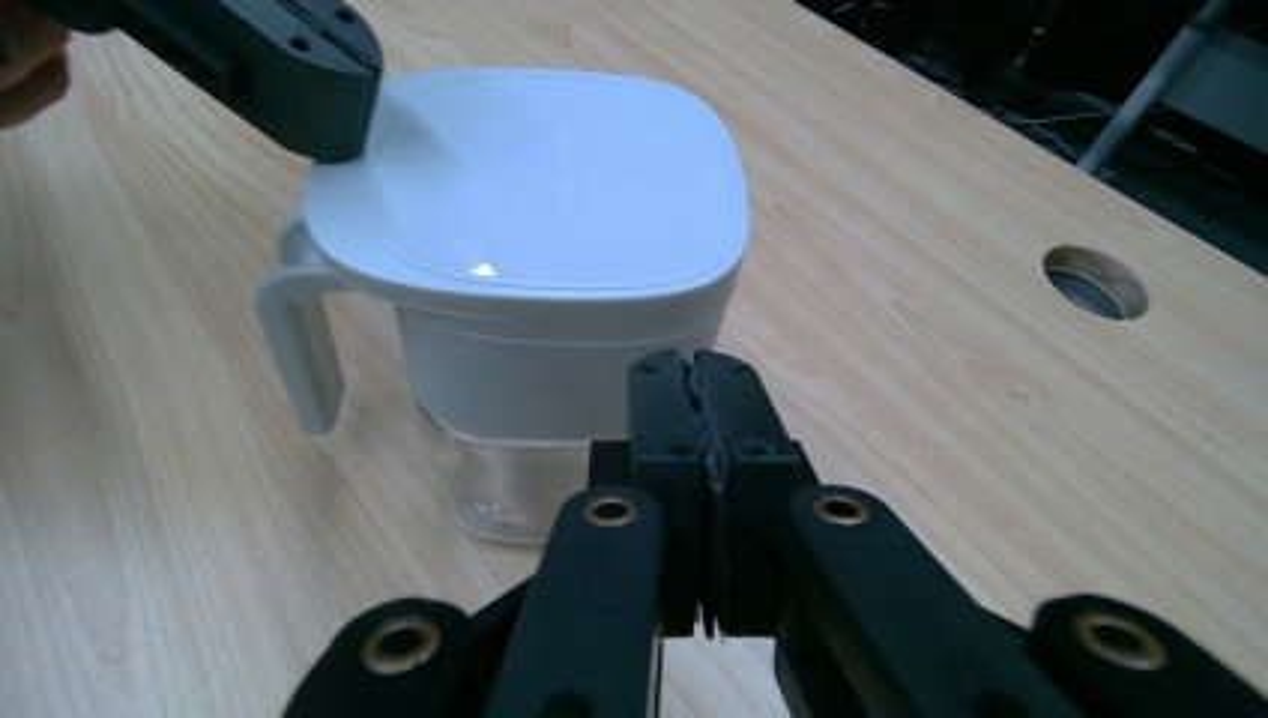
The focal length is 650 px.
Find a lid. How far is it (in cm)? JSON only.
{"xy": [542, 183], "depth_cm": 11.2}
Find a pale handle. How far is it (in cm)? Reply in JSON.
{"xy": [288, 303], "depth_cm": 14.5}
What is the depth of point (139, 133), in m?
0.295
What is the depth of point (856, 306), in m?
0.280
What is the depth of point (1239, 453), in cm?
25.7
